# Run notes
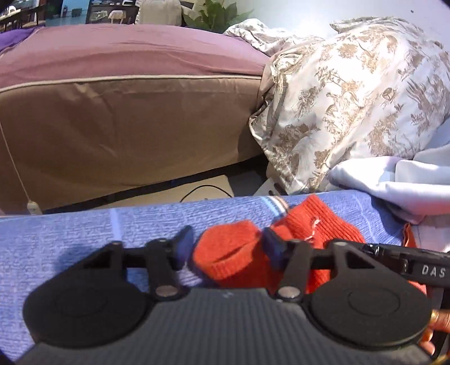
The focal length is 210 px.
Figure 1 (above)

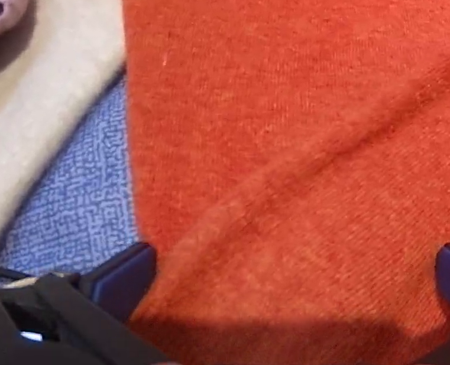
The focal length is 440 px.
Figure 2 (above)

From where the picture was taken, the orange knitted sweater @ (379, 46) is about 188 mm away.
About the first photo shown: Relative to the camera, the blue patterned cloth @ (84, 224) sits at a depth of 135 mm.
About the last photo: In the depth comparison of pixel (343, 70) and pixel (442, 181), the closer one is pixel (442, 181).
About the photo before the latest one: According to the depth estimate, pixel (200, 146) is 762 mm from the camera.
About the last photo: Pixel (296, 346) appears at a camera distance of 133 mm.
